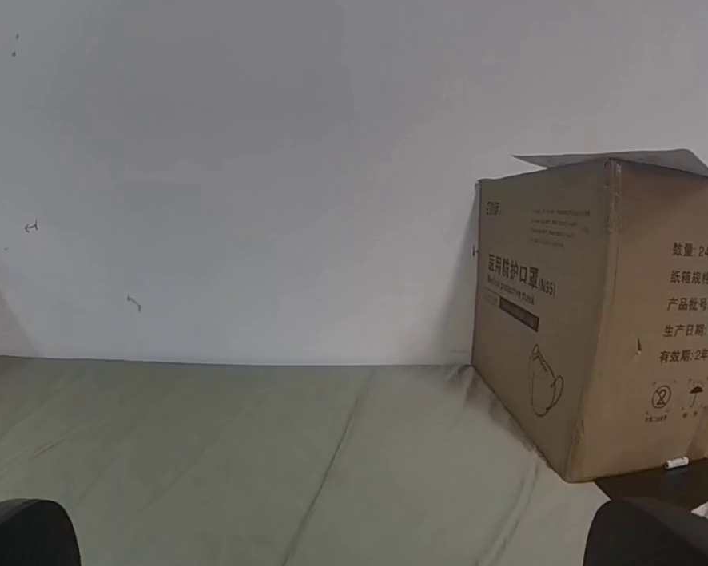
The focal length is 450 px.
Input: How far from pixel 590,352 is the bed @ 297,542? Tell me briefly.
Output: About 0.490 meters, straight-line.
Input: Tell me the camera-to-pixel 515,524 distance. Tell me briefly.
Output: Depth: 0.536 meters.
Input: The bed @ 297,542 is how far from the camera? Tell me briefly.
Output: Around 0.501 meters.
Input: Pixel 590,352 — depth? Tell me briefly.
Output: It's roughly 0.616 meters from the lens.
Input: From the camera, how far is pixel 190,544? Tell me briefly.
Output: Estimated at 0.479 meters.
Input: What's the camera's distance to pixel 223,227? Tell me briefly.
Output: The camera is 1.146 meters from pixel 223,227.
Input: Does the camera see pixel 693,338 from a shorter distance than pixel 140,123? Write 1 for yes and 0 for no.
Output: 1
